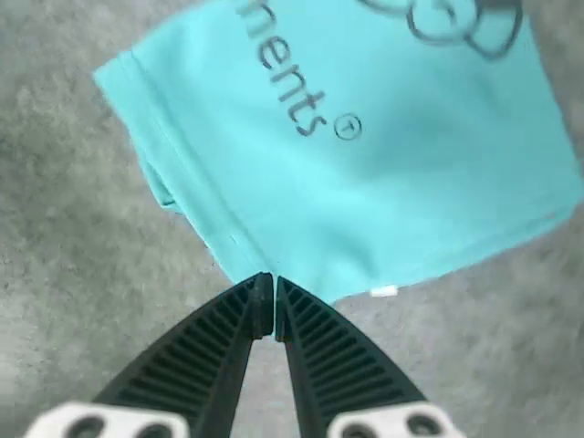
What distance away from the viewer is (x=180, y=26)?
0.181 meters

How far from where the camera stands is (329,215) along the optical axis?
197mm

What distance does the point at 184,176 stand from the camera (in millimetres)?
195

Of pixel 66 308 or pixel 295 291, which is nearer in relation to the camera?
pixel 295 291

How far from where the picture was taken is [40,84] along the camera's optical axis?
0.206m

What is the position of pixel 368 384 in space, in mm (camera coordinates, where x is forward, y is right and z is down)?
(85, 16, 35)

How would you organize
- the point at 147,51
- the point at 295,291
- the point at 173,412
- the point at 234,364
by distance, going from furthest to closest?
the point at 147,51, the point at 295,291, the point at 234,364, the point at 173,412

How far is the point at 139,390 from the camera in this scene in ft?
0.270

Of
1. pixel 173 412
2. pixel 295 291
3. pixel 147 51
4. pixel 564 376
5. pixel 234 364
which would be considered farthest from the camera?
pixel 564 376

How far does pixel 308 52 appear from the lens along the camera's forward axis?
0.598 feet

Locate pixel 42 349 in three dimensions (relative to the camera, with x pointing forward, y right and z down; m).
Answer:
(0.254, -0.151, 0.082)

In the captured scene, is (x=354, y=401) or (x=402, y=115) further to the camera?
(x=402, y=115)

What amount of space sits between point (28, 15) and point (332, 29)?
0.146 meters

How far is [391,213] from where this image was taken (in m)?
0.195

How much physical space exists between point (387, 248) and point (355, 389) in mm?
122

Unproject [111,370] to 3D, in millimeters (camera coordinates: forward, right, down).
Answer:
(254, -108, 94)

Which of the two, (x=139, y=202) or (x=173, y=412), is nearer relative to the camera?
(x=173, y=412)

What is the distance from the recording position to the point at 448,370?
23.5cm

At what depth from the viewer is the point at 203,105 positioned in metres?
0.190

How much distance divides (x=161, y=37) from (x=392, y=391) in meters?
0.168

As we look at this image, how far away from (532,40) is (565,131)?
4.4 centimetres

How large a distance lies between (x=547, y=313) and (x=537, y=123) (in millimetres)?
101

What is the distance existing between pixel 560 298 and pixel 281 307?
173 mm
